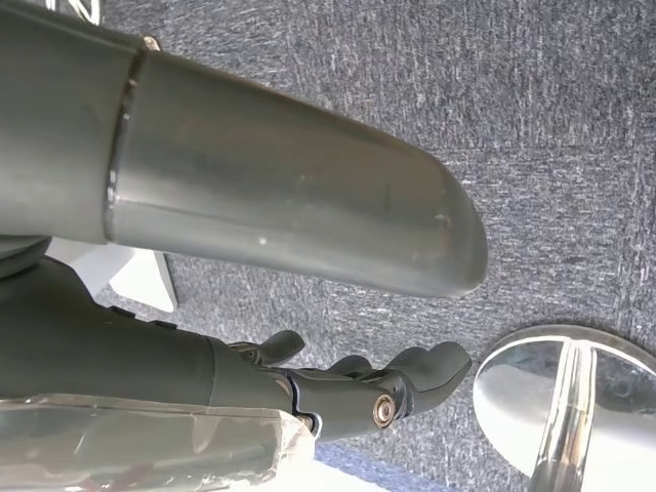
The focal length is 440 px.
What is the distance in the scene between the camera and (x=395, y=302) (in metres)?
0.828

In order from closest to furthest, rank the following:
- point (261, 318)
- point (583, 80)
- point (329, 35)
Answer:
point (583, 80), point (329, 35), point (261, 318)

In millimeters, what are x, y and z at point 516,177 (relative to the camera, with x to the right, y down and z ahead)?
(272, -98, 625)

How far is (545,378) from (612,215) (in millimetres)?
281

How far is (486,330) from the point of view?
75.0cm

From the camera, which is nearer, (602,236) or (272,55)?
(602,236)

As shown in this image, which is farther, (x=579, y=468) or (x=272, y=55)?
(x=272, y=55)

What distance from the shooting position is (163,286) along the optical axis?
3.755 feet

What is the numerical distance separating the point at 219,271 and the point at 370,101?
560 mm

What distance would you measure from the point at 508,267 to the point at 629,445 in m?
0.332

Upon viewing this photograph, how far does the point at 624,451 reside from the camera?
659 millimetres

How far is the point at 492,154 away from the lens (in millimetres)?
631

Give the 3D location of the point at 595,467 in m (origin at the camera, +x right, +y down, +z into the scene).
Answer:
(0.439, 0.365, 0.694)

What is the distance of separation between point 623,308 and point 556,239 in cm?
13.8

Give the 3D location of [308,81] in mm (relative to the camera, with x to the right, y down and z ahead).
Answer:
(-32, -277, 747)

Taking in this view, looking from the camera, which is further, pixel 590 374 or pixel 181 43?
pixel 181 43

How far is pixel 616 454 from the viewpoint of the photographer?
66.8 cm

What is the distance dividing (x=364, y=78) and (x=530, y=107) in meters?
0.253

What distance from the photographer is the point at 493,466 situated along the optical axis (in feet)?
2.797

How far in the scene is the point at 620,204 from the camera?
0.566 meters

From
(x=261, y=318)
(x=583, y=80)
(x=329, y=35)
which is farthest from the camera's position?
(x=261, y=318)

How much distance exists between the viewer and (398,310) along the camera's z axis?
83.4 centimetres

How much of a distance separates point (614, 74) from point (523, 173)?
16.0 cm
